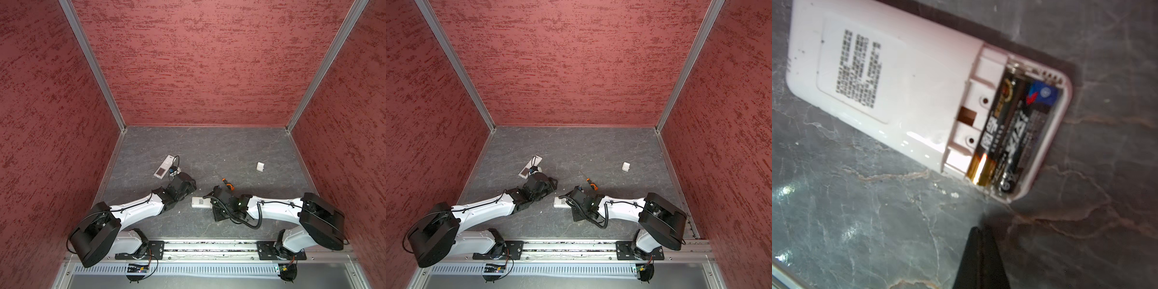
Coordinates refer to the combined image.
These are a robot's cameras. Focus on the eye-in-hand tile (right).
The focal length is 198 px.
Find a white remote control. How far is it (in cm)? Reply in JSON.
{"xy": [888, 77], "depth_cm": 8.0}
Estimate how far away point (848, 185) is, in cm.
11.9
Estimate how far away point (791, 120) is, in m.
0.125
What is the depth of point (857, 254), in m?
0.125
